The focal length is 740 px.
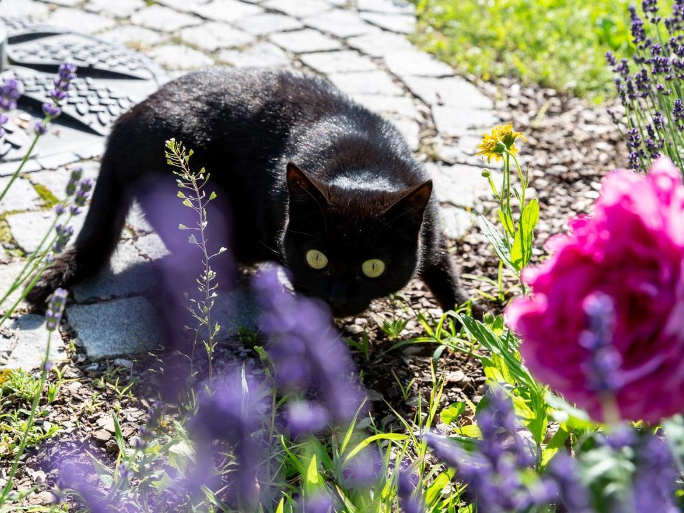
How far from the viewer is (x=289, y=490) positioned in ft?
6.96

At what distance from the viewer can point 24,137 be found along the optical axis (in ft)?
12.2

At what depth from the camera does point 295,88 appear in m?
3.29

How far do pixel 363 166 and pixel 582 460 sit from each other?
2035 millimetres

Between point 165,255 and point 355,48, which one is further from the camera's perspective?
point 355,48

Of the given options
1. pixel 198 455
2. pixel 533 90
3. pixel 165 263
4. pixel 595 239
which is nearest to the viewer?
pixel 595 239

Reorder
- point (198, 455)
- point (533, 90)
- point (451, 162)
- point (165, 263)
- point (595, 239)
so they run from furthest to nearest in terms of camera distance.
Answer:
point (533, 90) → point (451, 162) → point (165, 263) → point (198, 455) → point (595, 239)

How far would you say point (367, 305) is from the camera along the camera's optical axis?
8.98 feet

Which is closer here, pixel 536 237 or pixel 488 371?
pixel 488 371

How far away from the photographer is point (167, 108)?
10.3 ft

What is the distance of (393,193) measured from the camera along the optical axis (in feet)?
8.51

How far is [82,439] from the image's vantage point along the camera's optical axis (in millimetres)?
2305

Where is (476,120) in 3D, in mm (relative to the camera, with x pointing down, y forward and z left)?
(-805, 4414, -797)

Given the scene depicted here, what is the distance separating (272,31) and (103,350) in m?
3.07

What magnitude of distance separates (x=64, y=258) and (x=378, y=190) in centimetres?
133

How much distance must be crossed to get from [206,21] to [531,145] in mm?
2411

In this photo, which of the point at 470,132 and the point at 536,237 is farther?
the point at 470,132

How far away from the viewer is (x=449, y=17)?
552cm

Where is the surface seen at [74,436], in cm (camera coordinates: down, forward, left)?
(56, 231, 84)

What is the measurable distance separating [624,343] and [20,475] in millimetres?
1833

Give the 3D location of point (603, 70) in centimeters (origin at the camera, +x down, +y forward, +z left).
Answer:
(-121, 489, -171)

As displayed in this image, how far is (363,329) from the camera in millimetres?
3022

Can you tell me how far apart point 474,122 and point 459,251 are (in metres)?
1.23
